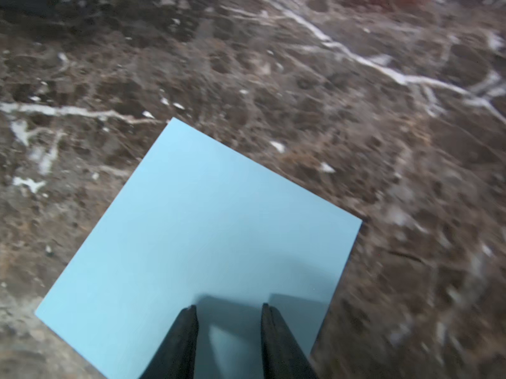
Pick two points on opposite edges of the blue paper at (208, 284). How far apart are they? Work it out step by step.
Physical size ≈ 12.2 cm
Edge pixels: (97, 224), (313, 342)
Apparent size = sqrt((313 - 97)^2 + (342 - 224)^2) = 246 px
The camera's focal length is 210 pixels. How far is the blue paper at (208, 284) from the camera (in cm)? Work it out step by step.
Depth = focal length * physical size / apparent size = 210 * 12.2 / 246 = 10.4 cm
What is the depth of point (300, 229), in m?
0.112
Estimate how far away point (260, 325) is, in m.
0.099
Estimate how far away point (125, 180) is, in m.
0.123
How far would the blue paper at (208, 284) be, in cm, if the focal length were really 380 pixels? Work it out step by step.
Depth = focal length * physical size / apparent size = 380 * 12.2 / 246 = 18.8 cm
